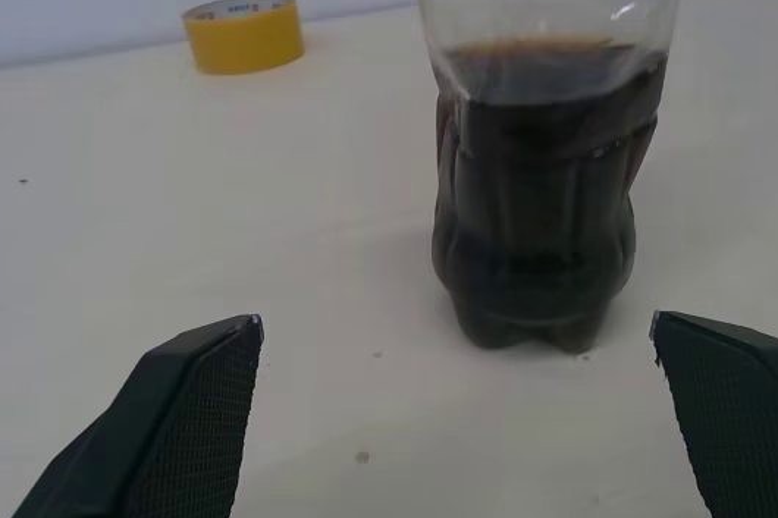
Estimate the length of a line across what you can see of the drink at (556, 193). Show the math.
Real size: about 5.0 cm
Edge pixels: (439, 188), (628, 197)
Size in pixels = sqrt((628 - 439)^2 + (197 - 188)^2) = 189 px
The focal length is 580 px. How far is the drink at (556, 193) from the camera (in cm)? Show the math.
Depth = focal length * real size / size in pixels = 580 * 5.0 / 189 = 15.3 cm
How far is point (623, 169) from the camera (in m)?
0.145
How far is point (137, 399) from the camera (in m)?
0.068
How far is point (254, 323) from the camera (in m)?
0.099
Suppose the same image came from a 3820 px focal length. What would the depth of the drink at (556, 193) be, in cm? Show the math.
Depth = focal length * real size / size in pixels = 3820 * 5.0 / 189 = 101.1 cm
